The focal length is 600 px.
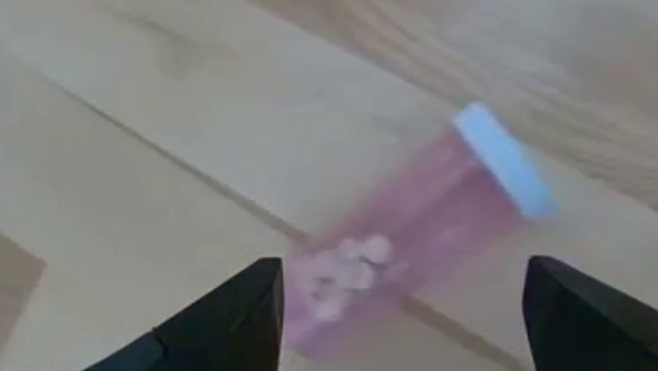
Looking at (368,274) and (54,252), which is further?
(54,252)

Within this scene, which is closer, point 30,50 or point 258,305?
point 258,305

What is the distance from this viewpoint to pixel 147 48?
16.0 centimetres

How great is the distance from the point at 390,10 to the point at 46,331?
12.6 cm

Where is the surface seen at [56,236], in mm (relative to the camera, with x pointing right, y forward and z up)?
(-75, 167, -14)

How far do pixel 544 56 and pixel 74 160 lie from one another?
0.125 meters

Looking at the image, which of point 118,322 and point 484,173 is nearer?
point 484,173

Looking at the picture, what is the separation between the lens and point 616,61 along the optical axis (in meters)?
0.131

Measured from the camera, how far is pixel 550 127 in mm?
134

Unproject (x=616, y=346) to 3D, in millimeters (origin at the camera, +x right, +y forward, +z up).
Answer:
(36, 74, -20)

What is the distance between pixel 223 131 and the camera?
0.155m

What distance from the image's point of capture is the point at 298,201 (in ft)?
0.490

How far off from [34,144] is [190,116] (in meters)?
0.048

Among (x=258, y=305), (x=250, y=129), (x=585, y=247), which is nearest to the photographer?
(x=258, y=305)

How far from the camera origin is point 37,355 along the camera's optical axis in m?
0.168

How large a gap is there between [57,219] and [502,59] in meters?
0.125

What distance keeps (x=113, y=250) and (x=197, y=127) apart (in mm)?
41

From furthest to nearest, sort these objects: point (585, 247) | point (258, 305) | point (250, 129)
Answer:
1. point (250, 129)
2. point (585, 247)
3. point (258, 305)

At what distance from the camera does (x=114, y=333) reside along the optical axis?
162mm

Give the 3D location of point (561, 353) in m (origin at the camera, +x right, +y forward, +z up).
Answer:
(0.035, 0.089, -0.025)

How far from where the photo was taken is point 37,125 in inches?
6.63

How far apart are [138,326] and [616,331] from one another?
0.124 metres

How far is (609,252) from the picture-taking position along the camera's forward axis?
0.131 m
